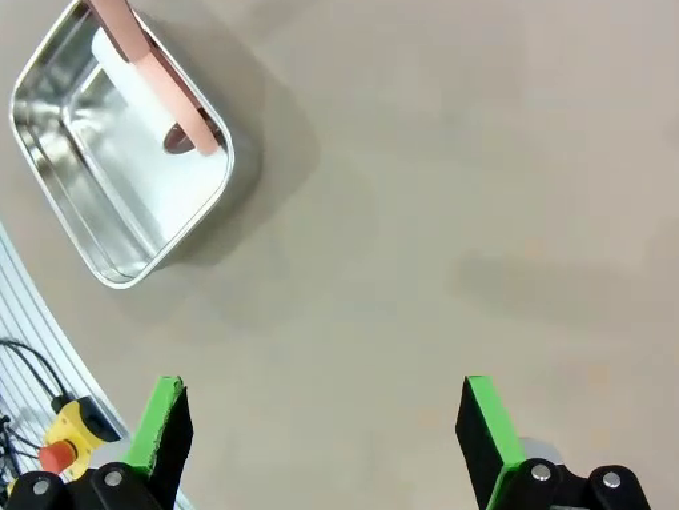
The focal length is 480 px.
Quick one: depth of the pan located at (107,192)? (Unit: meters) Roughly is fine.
0.32 m
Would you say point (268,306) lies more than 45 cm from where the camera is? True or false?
False
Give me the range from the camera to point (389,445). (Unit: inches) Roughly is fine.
12 in
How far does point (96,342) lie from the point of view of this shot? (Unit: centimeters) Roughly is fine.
35 cm
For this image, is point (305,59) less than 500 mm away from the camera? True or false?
True
